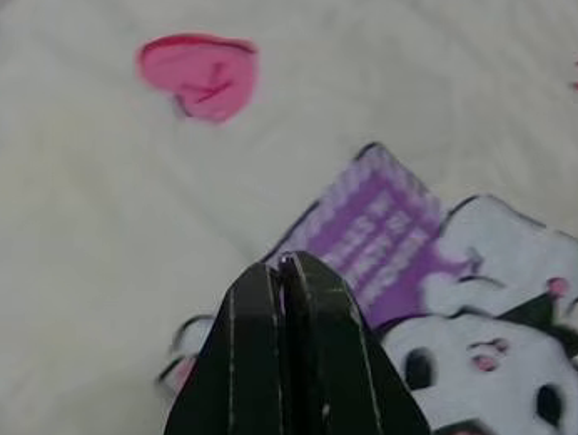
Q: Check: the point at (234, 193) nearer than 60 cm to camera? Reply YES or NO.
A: YES
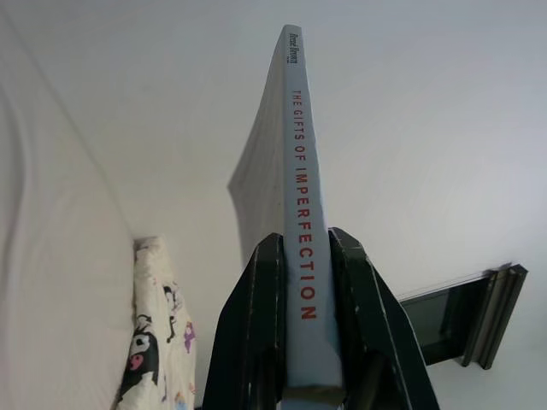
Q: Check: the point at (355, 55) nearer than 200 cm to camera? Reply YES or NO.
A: YES
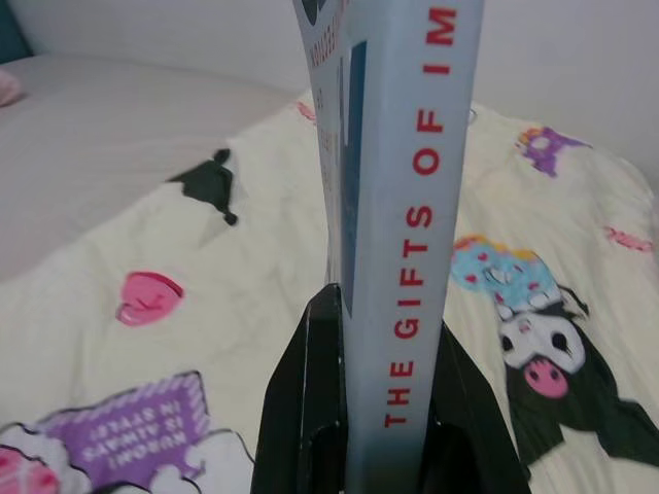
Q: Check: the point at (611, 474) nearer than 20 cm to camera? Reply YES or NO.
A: NO
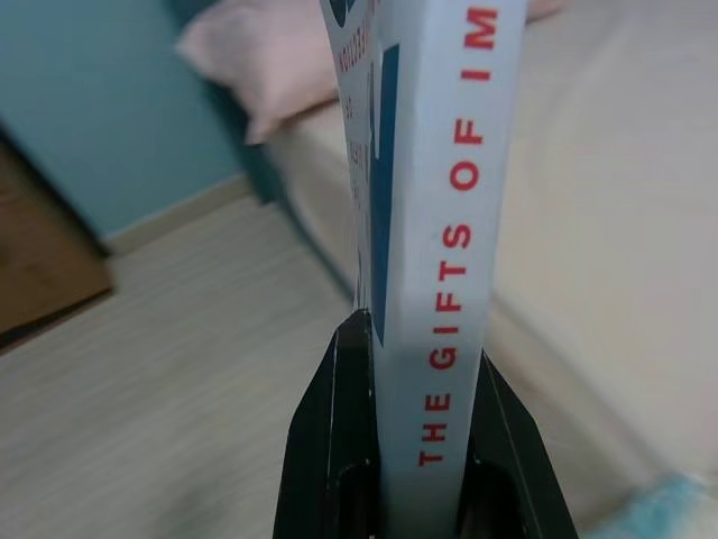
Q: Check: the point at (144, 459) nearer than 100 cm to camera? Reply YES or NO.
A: YES
